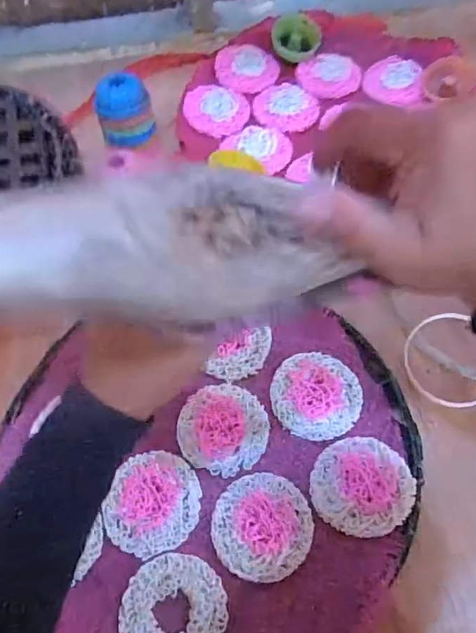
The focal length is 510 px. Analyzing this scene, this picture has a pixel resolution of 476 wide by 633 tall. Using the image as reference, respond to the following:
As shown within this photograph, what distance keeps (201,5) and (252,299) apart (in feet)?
2.397

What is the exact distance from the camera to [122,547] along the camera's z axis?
392mm

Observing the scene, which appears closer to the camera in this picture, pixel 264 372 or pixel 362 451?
pixel 362 451

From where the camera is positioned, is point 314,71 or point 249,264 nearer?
point 249,264

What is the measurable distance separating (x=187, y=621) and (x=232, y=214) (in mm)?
311

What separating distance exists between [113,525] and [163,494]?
0.150 feet

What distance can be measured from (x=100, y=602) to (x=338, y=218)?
1.107ft

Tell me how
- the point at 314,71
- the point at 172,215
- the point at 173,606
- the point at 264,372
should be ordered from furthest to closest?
the point at 314,71 > the point at 264,372 > the point at 173,606 > the point at 172,215

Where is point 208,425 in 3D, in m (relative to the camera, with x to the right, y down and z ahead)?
(-0.025, 0.096, 0.438)

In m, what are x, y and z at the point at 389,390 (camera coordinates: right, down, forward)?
(0.136, 0.068, 0.455)

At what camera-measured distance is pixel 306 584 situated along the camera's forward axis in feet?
1.235

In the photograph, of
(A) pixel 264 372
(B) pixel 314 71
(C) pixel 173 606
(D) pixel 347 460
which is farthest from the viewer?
(B) pixel 314 71

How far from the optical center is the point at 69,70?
0.733 metres

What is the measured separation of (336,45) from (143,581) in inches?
26.60

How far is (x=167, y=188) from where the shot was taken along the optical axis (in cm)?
20.3

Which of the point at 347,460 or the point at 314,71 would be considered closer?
the point at 347,460

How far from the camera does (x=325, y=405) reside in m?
0.445

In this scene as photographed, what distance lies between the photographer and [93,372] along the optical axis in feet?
0.830

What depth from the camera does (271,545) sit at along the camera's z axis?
0.388 metres

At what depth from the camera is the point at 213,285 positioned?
19.6cm

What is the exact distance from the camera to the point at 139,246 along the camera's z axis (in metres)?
0.186

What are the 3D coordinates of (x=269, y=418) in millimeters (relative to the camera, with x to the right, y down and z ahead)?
(28, 91, 447)

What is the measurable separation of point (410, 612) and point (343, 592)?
5.6 cm
